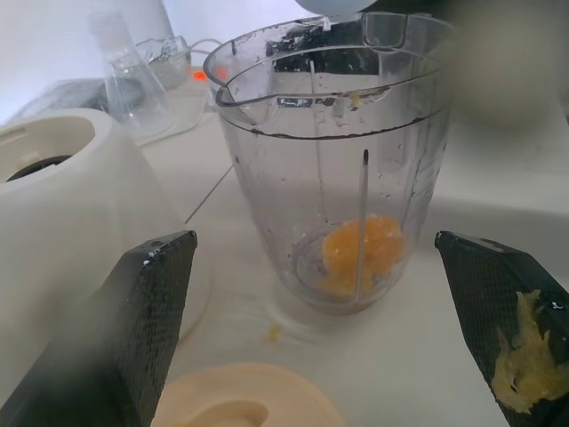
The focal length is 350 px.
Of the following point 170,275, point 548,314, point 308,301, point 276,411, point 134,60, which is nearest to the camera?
point 548,314

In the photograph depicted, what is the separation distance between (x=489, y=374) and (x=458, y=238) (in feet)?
0.106

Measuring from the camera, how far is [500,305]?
0.071 metres

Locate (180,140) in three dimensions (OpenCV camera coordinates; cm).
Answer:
(-14.6, -11.1, 50.9)

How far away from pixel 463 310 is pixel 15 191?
21.0 cm

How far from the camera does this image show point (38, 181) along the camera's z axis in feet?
0.605

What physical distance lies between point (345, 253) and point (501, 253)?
0.146 m

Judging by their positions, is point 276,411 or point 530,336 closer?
point 530,336

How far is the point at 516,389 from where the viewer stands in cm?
6.6

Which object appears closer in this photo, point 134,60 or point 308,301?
point 308,301

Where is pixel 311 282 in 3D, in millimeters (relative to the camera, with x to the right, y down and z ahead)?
(20, 45, 238)

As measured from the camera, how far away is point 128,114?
0.553 metres

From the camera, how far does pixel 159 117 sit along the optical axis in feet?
1.871

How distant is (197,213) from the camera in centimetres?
36.6

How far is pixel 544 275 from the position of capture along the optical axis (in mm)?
66

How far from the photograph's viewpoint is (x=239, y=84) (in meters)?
0.212

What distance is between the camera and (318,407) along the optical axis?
0.618 feet

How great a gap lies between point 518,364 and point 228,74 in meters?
0.194

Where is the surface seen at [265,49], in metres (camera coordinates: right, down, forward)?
(-0.010, -0.105, 0.219)

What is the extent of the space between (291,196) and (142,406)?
5.10 inches

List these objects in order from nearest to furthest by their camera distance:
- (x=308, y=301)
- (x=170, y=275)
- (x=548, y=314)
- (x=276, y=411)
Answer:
(x=548, y=314) < (x=170, y=275) < (x=276, y=411) < (x=308, y=301)

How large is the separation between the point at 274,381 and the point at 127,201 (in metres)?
0.143

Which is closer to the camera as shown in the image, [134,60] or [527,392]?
[527,392]
